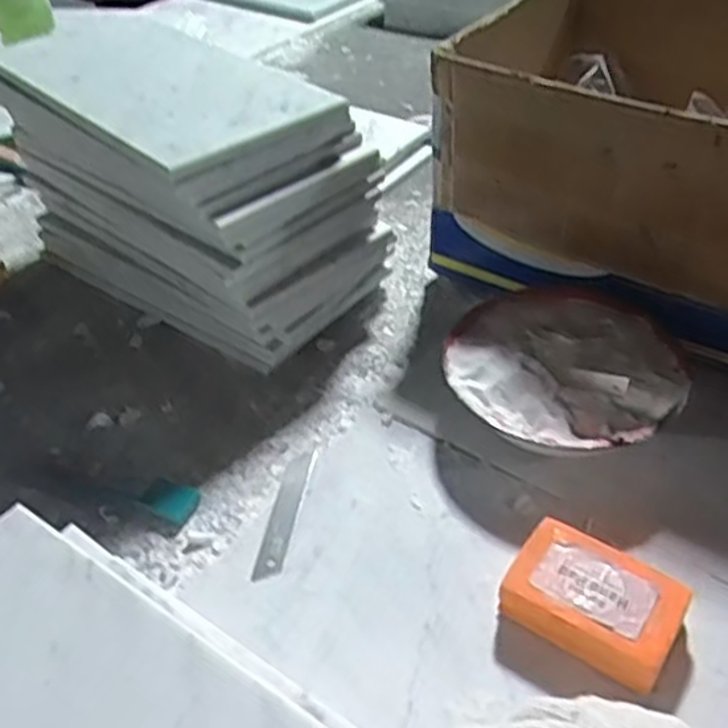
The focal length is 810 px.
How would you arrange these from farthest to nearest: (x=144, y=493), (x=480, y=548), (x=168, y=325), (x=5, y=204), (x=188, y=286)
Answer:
(x=5, y=204) > (x=168, y=325) > (x=188, y=286) > (x=144, y=493) > (x=480, y=548)

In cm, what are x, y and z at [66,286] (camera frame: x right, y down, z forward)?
(-28.3, -7.5, 78.8)

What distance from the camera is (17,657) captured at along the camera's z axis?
0.361m

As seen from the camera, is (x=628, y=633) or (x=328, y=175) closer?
(x=628, y=633)

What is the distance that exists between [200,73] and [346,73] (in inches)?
22.20

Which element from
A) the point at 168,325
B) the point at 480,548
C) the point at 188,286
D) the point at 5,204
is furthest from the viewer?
the point at 5,204

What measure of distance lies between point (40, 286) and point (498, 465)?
19.18 inches

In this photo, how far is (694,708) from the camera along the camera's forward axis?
0.432 meters

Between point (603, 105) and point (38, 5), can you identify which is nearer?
point (603, 105)

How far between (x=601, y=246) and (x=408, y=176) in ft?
1.154

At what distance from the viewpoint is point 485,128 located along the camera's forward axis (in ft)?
1.981

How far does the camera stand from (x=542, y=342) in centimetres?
57.3

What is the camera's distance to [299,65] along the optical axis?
47.97 inches

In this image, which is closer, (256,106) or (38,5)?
(256,106)

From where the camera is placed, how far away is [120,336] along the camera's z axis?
0.721 m

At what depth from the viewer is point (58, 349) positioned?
71.9 centimetres

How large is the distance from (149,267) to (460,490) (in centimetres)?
32.8

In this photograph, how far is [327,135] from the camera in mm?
598

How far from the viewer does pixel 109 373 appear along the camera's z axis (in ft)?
2.238

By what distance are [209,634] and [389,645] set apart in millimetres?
109

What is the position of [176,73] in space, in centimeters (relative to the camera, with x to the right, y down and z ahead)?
(-15.2, -23.6, 65.8)

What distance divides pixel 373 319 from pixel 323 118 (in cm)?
19.0

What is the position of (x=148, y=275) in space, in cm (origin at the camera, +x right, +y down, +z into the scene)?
(-18.3, -7.6, 70.1)
